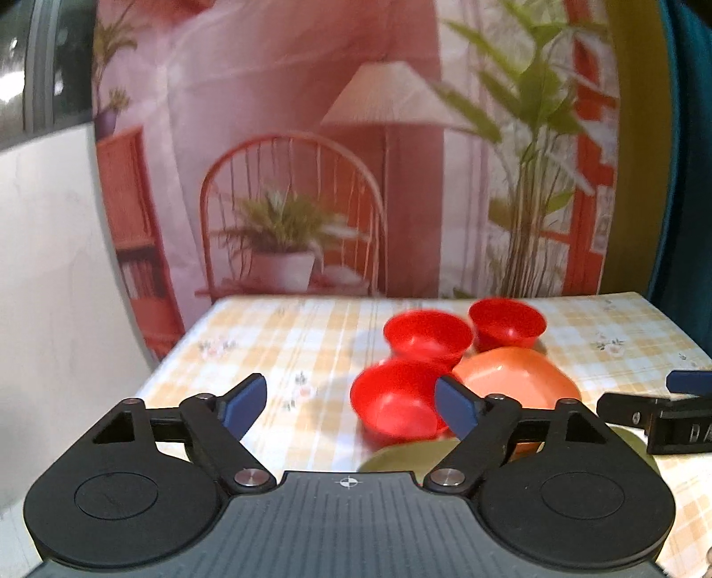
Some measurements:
1. distance pixel (120,248) and pixel (589,327)
A: 111 cm B: 53 cm C: 25 cm D: 12 cm
A: 111 cm
2. Of pixel (120,248) and pixel (398,114), which is a longer way from the camera?
A: pixel (120,248) B: pixel (398,114)
A: pixel (120,248)
3. Tell me if pixel (589,327) is beyond 100 cm from the camera.
A: No B: Yes
A: No
